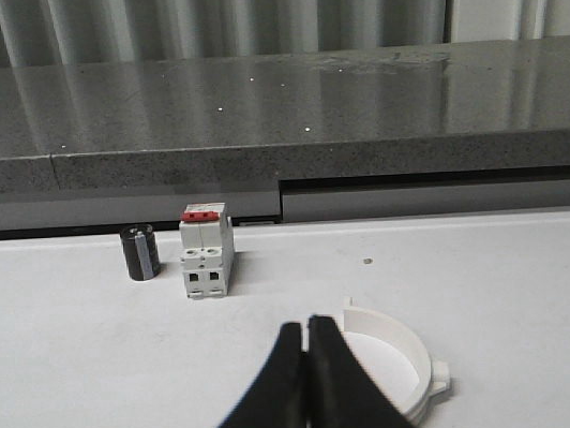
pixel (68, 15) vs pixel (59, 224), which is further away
Pixel (68, 15)
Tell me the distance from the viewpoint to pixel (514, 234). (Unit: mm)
About 529 mm
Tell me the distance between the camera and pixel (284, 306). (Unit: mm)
About 451 mm
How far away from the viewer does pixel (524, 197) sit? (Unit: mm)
About 573 mm
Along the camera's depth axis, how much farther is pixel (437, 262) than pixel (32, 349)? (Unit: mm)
About 67 mm
